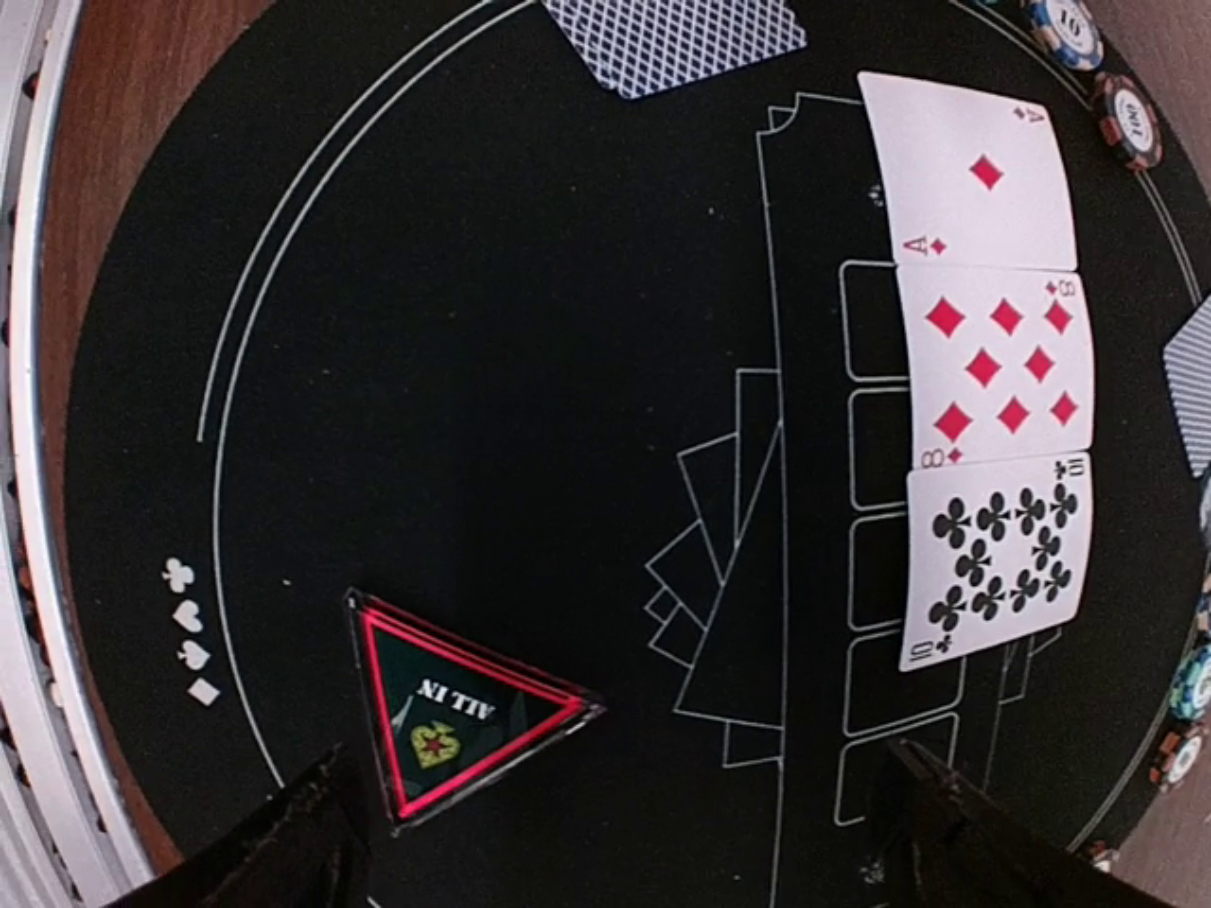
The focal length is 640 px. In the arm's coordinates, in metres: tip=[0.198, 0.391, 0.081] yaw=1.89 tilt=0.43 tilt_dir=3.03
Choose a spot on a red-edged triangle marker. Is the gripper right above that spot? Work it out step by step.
Red-edged triangle marker: pixel (460, 710)
Going straight down, the gripper lands at: (576, 659)
Offset right in the picture ≈ -0.031 m
Offset up in the picture ≈ -0.013 m
Picture right, in the arm's axes = (cos(yaw), sin(yaw)) = (cos(1.89), sin(1.89)) = (-0.314, 0.949)
Picture up, in the arm's axes = (-sin(yaw), cos(yaw)) = (-0.949, -0.314)
Move = offset right * picture right + offset up * picture up = -0.031 * (-0.314, 0.949) + (-0.013) * (-0.949, -0.314) = (0.022, -0.025) m
New position = tip + move = (0.198, 0.391) + (0.022, -0.025) = (0.220, 0.366) m
Distance to move = sqrt(0.022^2 + (-0.025)^2) = 0.033 m
Lined up (within 0.02 m)? 0.033 >= 0.02, so no
